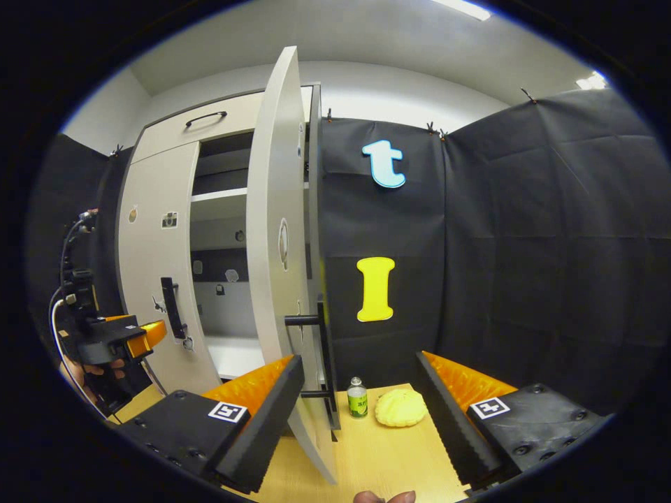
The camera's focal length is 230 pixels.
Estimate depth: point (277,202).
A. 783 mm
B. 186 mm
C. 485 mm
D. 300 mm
B. 186 mm
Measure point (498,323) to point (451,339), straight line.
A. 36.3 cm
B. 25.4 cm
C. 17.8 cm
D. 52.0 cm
B. 25.4 cm
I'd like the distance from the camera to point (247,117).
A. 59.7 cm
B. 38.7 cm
B. 38.7 cm
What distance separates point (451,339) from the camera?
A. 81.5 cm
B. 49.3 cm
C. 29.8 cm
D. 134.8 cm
A. 81.5 cm
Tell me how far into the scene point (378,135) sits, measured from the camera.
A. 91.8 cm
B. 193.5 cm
A. 91.8 cm
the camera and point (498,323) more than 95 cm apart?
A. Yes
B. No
B. No
